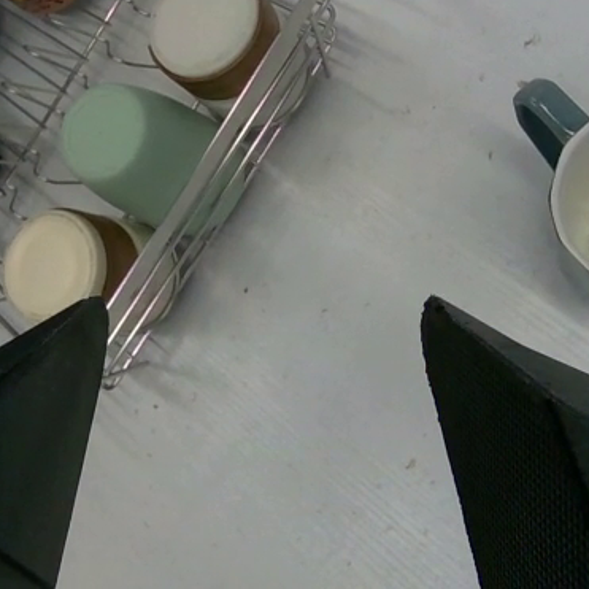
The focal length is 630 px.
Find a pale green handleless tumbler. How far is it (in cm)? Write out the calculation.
Location: (135, 145)
Endpoints: (71, 108), (188, 178)
Span in pixels = √((188 − 71)² + (178 − 108)²) = 136 px
Real span ≈ 6.9 cm
Depth = focal length × real span ÷ span in pixels = 630 × 6.9 ÷ 136 = 32.0 cm
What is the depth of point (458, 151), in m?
0.375
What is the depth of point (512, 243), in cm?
35.5
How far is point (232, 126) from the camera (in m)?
0.312
